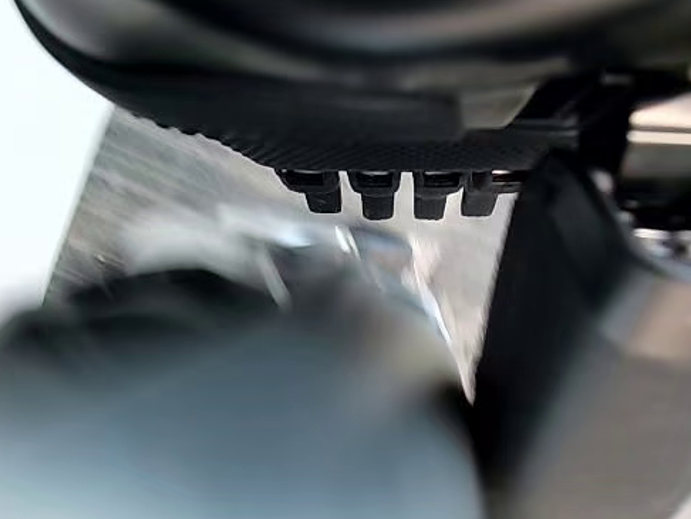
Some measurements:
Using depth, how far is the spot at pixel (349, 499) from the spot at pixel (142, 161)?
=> 24.5 inches
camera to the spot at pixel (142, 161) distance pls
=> 23.7 inches
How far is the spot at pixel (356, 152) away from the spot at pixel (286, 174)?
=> 1.6 inches
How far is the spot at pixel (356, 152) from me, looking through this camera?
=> 3.2 inches
